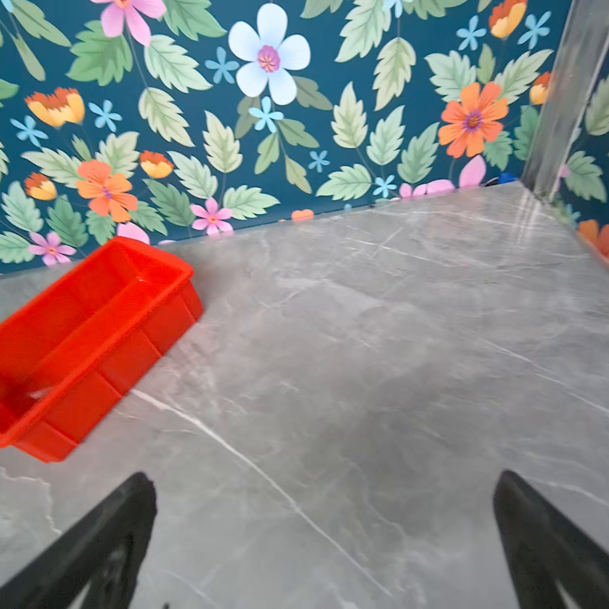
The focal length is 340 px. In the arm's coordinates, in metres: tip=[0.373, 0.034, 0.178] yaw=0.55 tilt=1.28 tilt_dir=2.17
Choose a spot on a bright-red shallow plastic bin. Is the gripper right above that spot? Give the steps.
Bright-red shallow plastic bin: at (38, 381)
Spot straight below the gripper: (349, 598)
Gap right in the picture ≈ -0.302 m
Gap up in the picture ≈ 0.165 m
Picture right, in the arm's axes = (cos(yaw), sin(yaw)) = (cos(0.55), sin(0.55)) = (0.853, 0.523)
Picture up, in the arm's axes = (-sin(yaw), cos(yaw)) = (-0.523, 0.853)
Move = gap right * picture right + gap up * picture up = -0.302 * (0.853, 0.523) + 0.165 * (-0.523, 0.853) = (-0.344, -0.017) m
Goal = tip + move = (0.373, 0.034) + (-0.344, -0.017) = (0.029, 0.017) m
Distance to move = sqrt((-0.344)^2 + (-0.017)^2) = 0.344 m
Lined up (within 0.02 m)? 0.344 >= 0.02, so no
